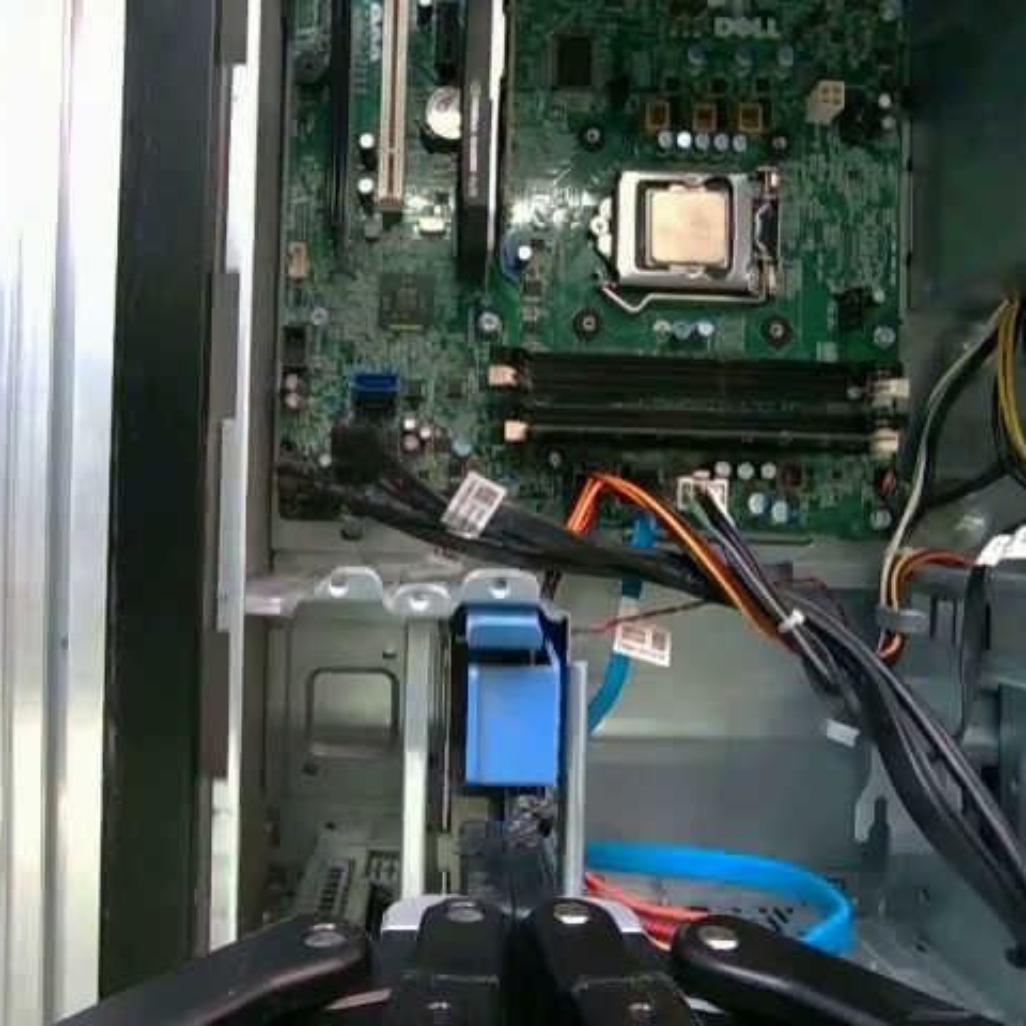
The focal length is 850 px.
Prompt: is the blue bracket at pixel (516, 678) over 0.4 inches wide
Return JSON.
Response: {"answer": true}

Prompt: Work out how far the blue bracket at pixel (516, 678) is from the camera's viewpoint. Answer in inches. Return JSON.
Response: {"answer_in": 7.5}

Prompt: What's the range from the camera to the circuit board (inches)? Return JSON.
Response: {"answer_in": 13.1}

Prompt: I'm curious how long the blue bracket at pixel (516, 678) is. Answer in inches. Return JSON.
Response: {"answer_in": 1.6}

